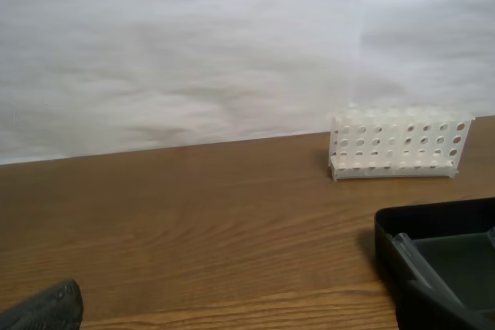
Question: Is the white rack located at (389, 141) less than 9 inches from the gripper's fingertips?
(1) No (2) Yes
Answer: (1) No

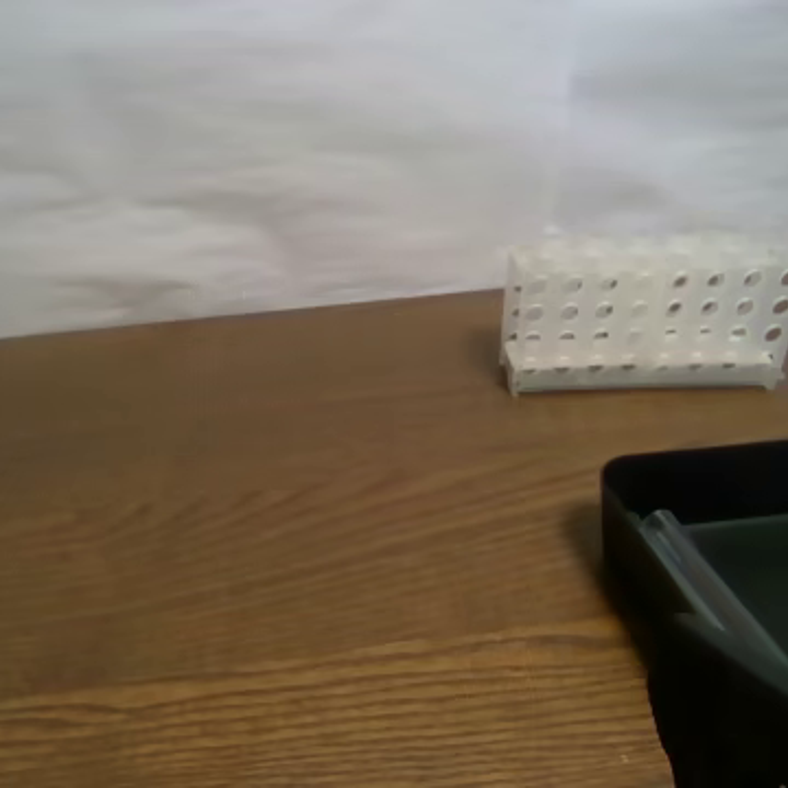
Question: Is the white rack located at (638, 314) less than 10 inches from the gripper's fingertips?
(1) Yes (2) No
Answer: (2) No

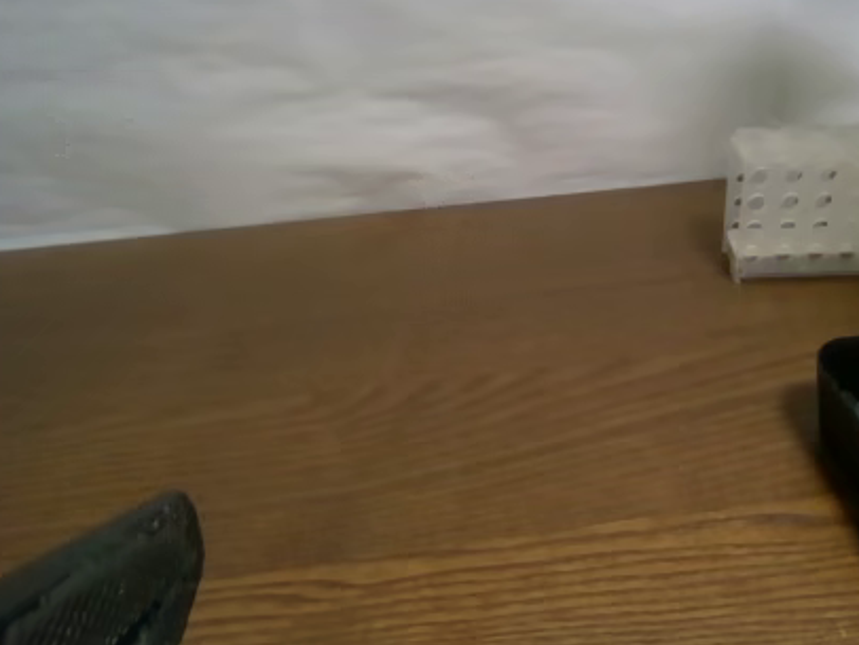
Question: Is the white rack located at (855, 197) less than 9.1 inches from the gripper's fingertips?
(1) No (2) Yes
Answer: (1) No

